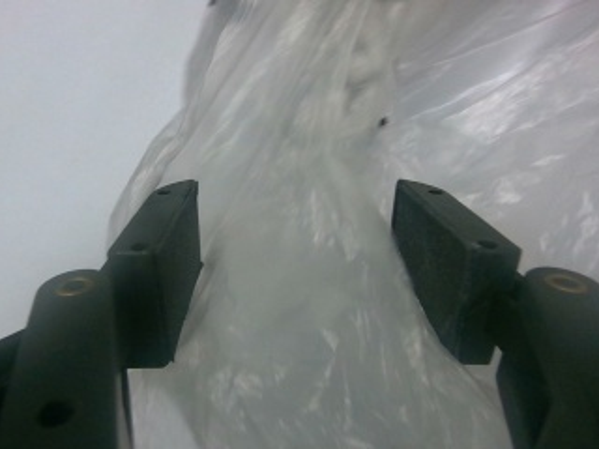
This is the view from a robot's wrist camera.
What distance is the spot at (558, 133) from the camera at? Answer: 13.7 cm
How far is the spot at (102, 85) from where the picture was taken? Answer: 18.7 cm
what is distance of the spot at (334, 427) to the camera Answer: 12.1 cm
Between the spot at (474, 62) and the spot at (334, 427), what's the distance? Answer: 13.1 cm
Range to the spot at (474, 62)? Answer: 14.7 cm
